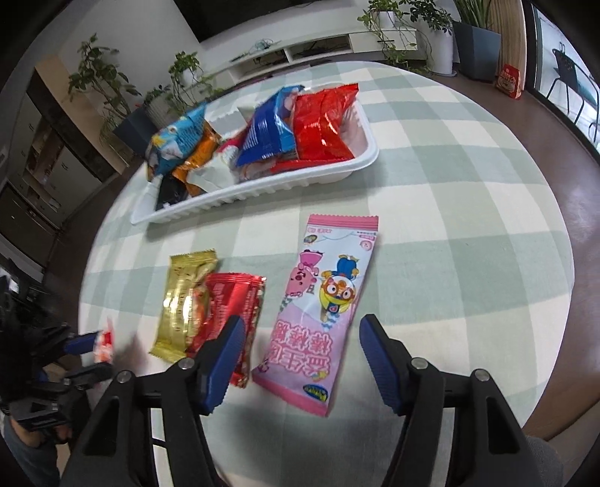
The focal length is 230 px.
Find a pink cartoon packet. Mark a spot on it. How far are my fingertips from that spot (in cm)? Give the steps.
Where the fingertips would meet: at (303, 323), depth: about 12.9 cm
Pink cartoon packet: at (299, 367), depth: about 11.0 cm
Ahead = object depth - fingertip depth = 11.0 - 12.9 = -1.9 cm
Right of the fingertips: about -0.2 cm
Down from the fingertips: about 1.9 cm
Total distance = sqrt(ahead^2 + right^2 + down^2) = sqrt((-1.9)^2 + (-0.2)^2 + 1.9^2) = 2.7 cm
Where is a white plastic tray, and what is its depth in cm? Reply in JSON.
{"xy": [355, 130], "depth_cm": 17.6}
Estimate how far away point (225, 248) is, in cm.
18.5
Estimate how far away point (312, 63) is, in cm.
138.3
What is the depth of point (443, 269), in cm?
12.4
